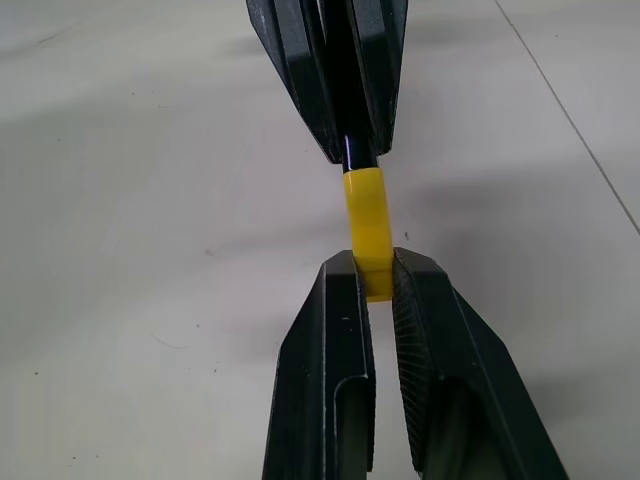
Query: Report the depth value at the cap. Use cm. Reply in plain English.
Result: Roughly 9.2 centimetres.
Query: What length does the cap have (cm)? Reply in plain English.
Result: 3.1 centimetres or so.
